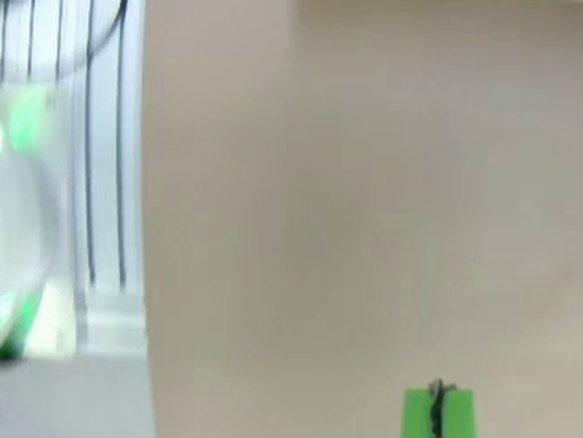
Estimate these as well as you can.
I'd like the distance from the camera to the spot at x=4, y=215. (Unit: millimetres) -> 494
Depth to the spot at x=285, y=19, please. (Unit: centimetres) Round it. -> 39
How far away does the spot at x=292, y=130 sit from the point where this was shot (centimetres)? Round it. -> 40
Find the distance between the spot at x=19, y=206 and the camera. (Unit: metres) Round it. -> 0.52
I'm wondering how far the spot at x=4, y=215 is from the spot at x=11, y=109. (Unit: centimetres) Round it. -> 11
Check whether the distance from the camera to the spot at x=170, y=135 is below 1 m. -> yes
